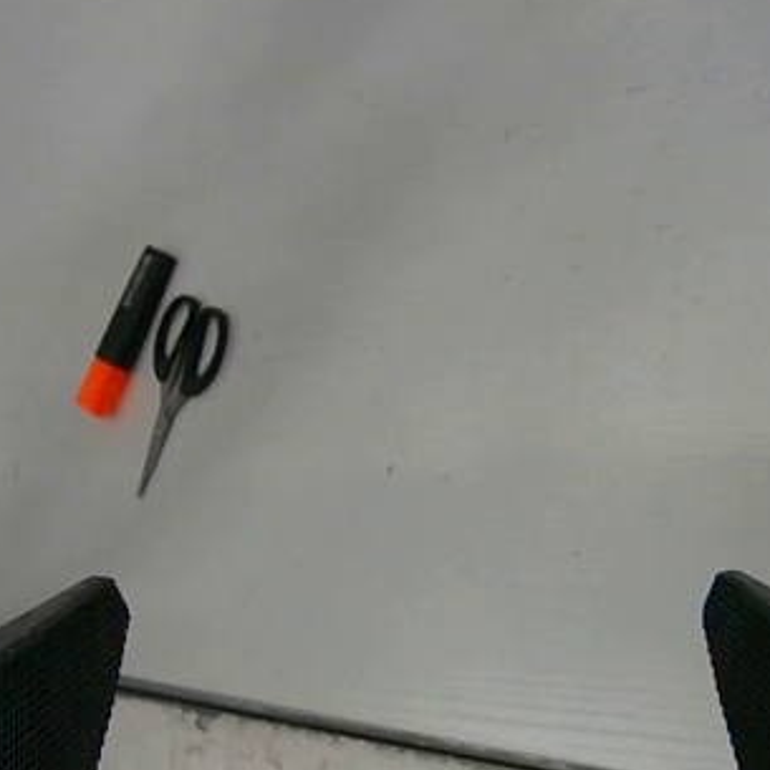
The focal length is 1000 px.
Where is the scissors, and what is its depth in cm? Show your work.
Location: (183, 331)
Opposite edges: (141, 492), (203, 306)
Size in the image = sqrt((203 - 141)**2 + (492 - 306)**2) = 196 px
True size ~ 11.2 cm
Depth = focal length * true size / size in the image = 1000 * 11.2 / 196 = 57.1 cm
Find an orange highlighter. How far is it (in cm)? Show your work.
Location: (119, 347)
Opposite edges: (93, 414), (158, 250)
Size in the image = sqrt((158 - 93)**2 + (414 - 250)**2) = 176 px
True size ~ 10.4 cm
Depth = focal length * true size / size in the image = 1000 * 10.4 / 176 = 59.1 cm
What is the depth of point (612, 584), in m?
0.38
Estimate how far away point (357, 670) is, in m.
0.45
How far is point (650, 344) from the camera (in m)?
0.39
